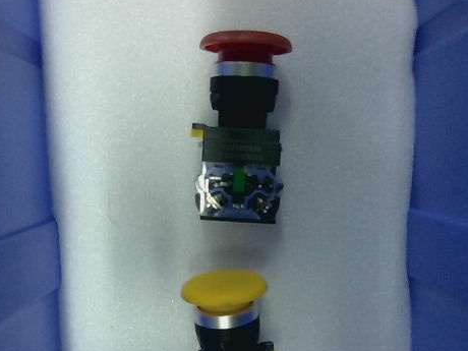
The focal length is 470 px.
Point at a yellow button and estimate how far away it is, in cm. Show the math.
Location: (222, 291)
Endpoints: (181, 291), (265, 291)
Size in pixels = 265 - 181 = 84 px
Actual size ≈ 3.7 cm
Distance = focal length * actual size / size in pixels = 470 * 3.7 / 84 = 20.7 cm
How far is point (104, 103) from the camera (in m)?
0.221
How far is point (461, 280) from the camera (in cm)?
18.0
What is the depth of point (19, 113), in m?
0.197
